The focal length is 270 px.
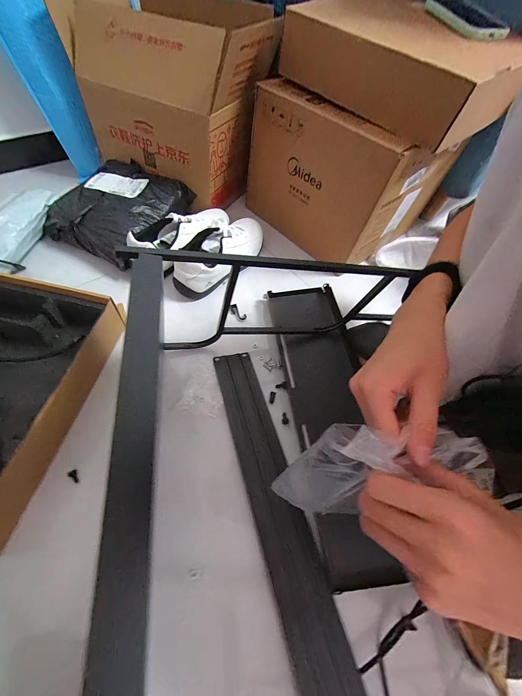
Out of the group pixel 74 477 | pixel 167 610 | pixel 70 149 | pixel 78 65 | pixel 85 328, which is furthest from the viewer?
pixel 70 149

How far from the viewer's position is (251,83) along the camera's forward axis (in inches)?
21.84

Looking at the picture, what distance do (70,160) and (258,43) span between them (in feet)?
1.865

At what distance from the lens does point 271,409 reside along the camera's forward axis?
18.05 inches

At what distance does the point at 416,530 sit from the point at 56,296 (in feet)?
1.811

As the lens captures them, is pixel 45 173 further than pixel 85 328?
Yes

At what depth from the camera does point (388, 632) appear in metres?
0.329

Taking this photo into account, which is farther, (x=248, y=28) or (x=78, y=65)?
(x=78, y=65)

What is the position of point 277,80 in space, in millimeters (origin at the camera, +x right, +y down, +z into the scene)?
(29, -552, 542)

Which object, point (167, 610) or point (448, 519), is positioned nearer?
point (448, 519)

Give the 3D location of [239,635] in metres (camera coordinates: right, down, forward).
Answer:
(-0.029, 0.339, 0.323)

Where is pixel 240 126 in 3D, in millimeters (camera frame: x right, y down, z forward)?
(-54, -512, 602)

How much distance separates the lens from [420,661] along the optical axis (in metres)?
0.443

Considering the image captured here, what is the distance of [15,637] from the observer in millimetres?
275

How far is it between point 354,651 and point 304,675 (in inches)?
2.48

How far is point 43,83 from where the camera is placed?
53.7cm

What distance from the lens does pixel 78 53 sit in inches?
20.78

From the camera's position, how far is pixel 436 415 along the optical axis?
23.5 cm

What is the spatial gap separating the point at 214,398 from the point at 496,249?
1.214 feet

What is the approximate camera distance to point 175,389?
17.03 inches

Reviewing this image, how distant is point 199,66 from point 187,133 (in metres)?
0.143

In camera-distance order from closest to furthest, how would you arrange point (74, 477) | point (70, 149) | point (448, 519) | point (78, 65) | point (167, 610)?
point (448, 519) < point (167, 610) < point (74, 477) < point (78, 65) < point (70, 149)
